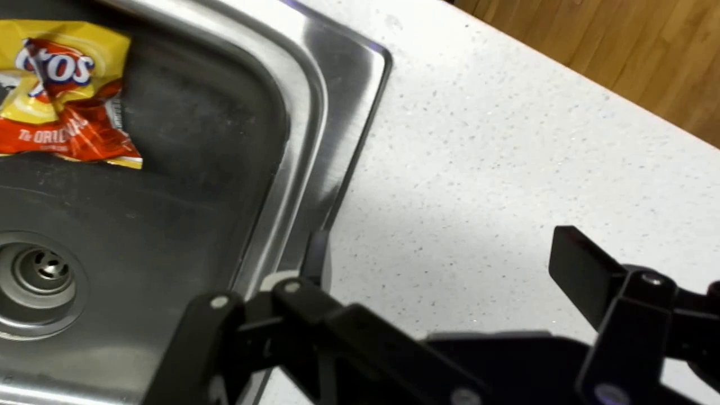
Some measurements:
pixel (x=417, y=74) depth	288 millimetres
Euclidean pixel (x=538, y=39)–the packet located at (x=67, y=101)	1281 millimetres
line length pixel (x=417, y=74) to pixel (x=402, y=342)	236 millimetres
